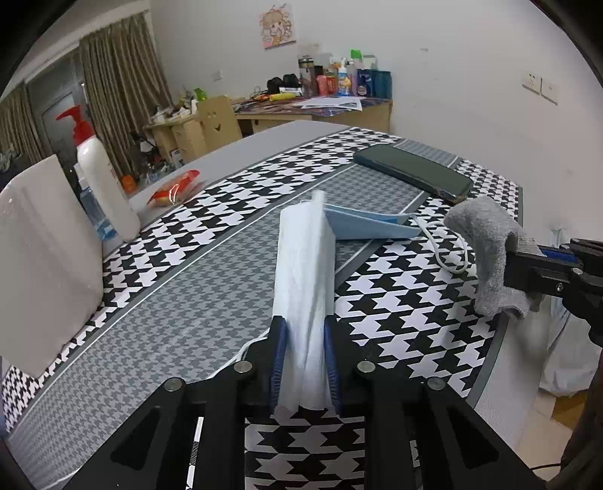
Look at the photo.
Tell me the distance between the camera and the counter @ <211, 286>. (in cm) Answer in a sentence. Answer: The counter @ <211, 286> has a depth from the camera of 17.6 centimetres.
Identify whichever of the face mask @ <305, 271> and the surface at <278, 202> lies farther from the camera. Answer in a sentence. Answer: Of the face mask @ <305, 271> and the surface at <278, 202>, the camera is farther from the surface at <278, 202>.
From this vantage point, how far off is the grey cloth @ <486, 249>? (in cm) Answer in a sentence. Answer: The range from the camera to the grey cloth @ <486, 249> is 8.7 centimetres.
Estimate depth: the surface at <285, 292>. (in cm) Answer in a sentence. Answer: The camera sees the surface at <285, 292> at a depth of 12.1 centimetres.
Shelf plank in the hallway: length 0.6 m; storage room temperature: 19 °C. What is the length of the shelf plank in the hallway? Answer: The shelf plank in the hallway is 0.6 m long.
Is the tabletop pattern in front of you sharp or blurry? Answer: Sharp
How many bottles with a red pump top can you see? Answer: Just one
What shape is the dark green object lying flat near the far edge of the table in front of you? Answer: It is a flat rectangle with rounded corners.
